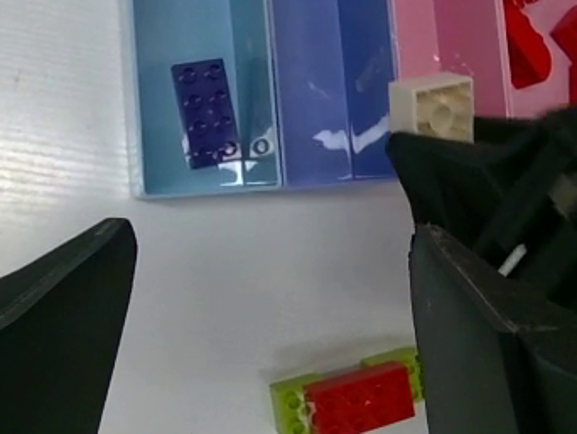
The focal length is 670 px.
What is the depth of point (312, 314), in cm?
42.7
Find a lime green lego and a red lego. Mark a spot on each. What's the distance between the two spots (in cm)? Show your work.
Lime green lego: pixel (287, 392), depth: about 40.1 cm
Red lego: pixel (363, 401), depth: about 39.5 cm
Difference across the image: about 4.5 cm
Depth difference = 40.1 - 39.5 = 0.6 cm
Distance = sqrt(difference across the image^2 + depth difference^2) = sqrt(4.5^2 + 0.6^2) = 4.5 cm
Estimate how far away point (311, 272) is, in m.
0.429
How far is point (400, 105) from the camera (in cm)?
29.3
